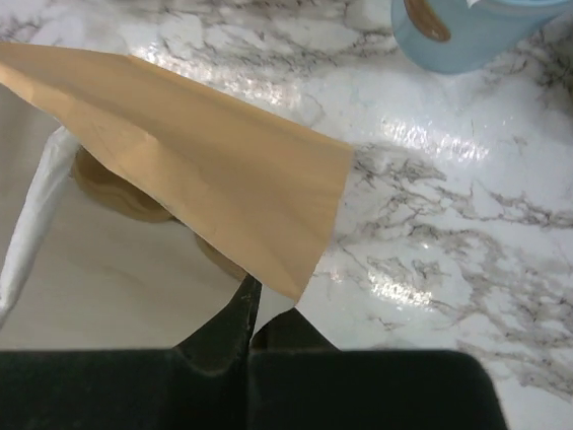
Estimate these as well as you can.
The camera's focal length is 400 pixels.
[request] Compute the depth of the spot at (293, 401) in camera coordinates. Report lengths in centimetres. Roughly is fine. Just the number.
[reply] 3
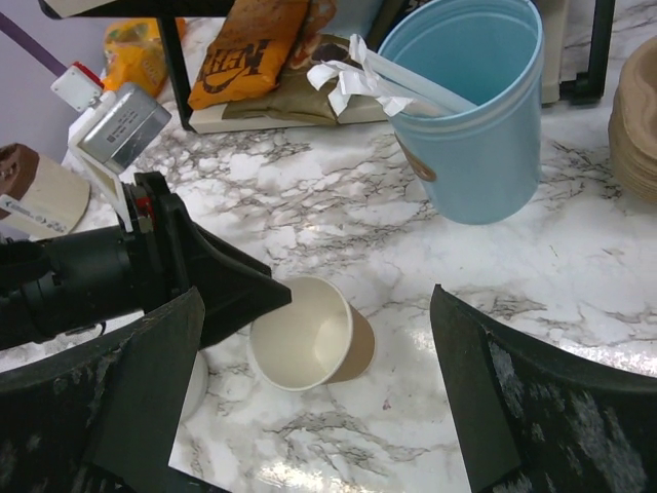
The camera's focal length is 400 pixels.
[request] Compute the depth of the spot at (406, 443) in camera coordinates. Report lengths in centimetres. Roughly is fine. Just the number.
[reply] 33
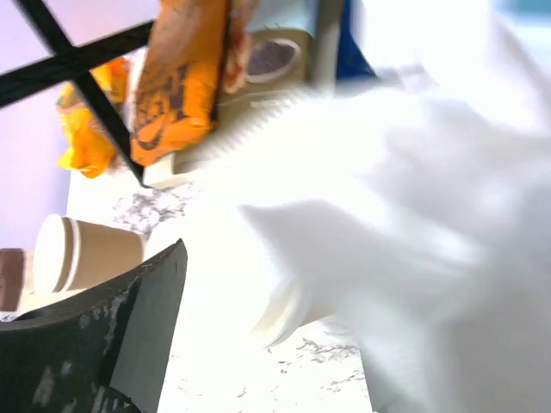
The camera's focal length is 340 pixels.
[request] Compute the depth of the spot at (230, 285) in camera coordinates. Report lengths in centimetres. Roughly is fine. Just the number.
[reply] 18
